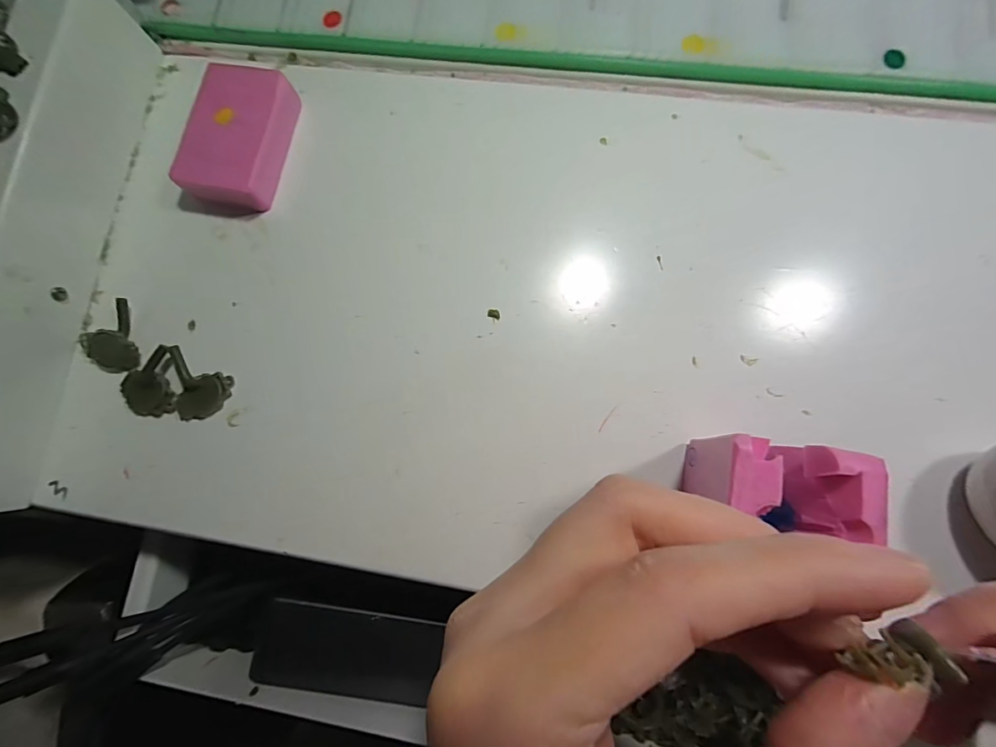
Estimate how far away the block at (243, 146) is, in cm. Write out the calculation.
Opposite edges: (257, 67), (215, 204)
Real size ≈ 7.4 cm
Size in the image = sqrt((257 - 215)^2 + (204 - 67)^2) = 143 px
Focal length ≈ 420 px
Depth = focal length * real size / size in the image = 420 * 7.4 / 143 = 21.7 cm
